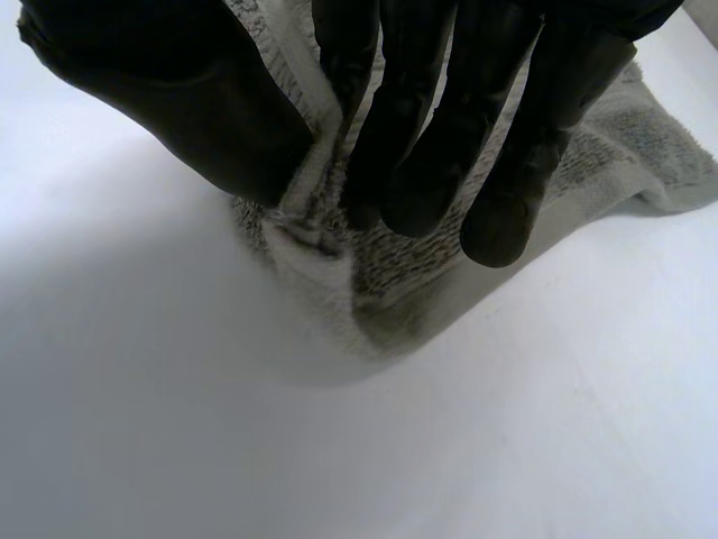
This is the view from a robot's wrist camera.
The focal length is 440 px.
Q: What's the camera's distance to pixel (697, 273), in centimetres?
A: 40.0 centimetres
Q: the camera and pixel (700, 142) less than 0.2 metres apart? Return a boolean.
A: false
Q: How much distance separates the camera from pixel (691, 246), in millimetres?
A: 408 millimetres
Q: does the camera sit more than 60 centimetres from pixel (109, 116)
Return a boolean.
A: false
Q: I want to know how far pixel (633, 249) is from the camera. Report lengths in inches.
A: 15.3 inches
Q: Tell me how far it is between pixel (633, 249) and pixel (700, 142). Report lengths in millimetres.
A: 170 millimetres
